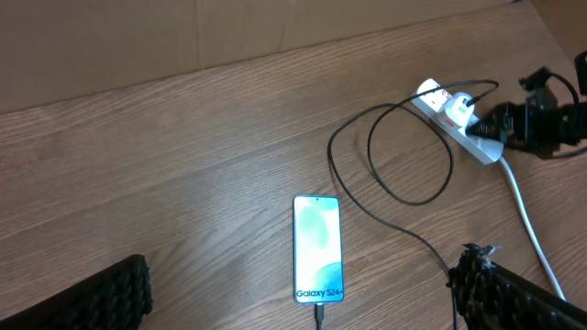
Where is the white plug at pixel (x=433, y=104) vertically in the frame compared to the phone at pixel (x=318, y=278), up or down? up
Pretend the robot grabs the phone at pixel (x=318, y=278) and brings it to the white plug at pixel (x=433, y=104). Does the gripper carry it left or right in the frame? right
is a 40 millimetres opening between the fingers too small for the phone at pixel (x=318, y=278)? yes
